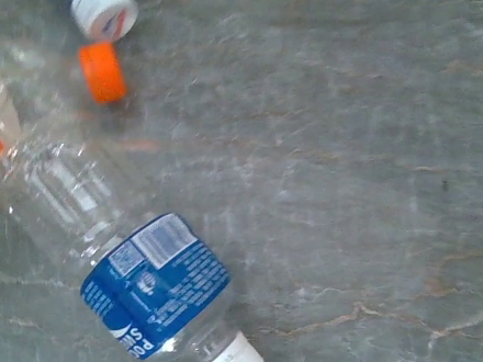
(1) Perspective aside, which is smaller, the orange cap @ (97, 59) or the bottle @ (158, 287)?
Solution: the orange cap
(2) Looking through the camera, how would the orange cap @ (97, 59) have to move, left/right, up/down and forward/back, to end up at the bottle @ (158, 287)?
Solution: 3.8 centimeters to the right, 11.4 centimeters down, 3.4 centimeters back
